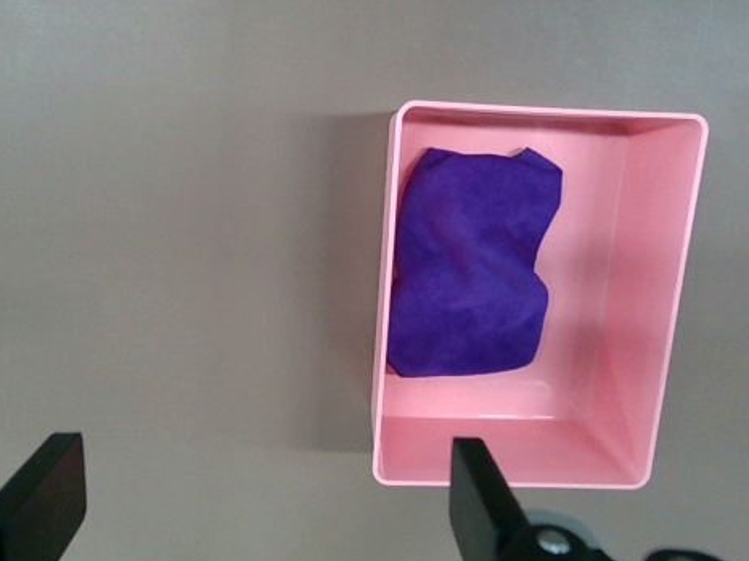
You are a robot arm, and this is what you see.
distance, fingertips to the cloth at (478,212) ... 42.9 cm.
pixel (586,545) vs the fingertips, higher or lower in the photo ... Lower.
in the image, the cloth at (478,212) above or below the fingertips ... Above.
